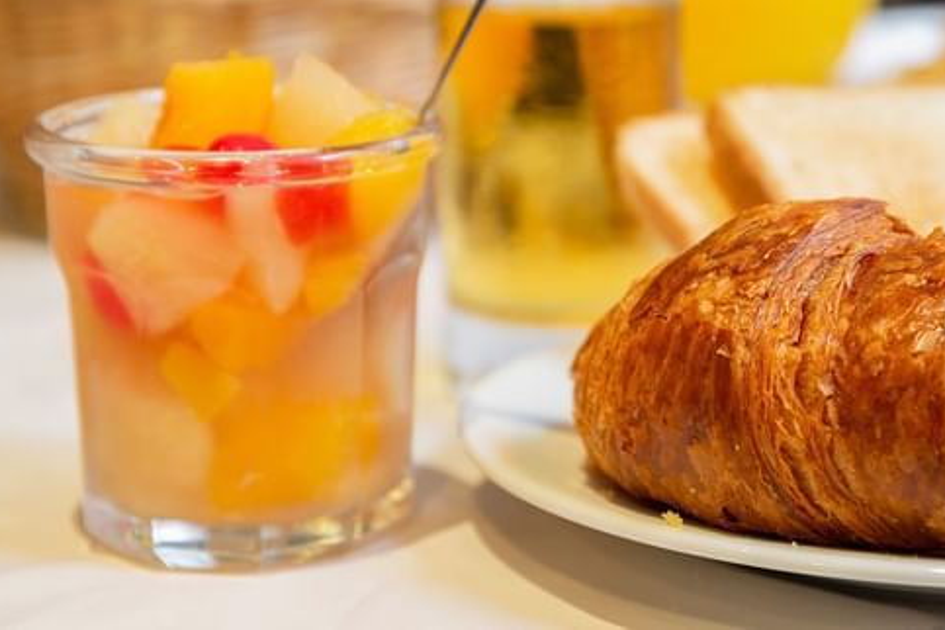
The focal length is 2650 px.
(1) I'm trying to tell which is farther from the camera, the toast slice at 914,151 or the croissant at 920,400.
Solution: toast slice
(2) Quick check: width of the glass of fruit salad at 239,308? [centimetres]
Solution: 6.7
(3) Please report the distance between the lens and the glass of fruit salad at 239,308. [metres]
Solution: 0.511
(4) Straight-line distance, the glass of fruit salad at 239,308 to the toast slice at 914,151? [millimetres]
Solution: 201
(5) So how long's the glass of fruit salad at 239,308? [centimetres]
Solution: 10.0
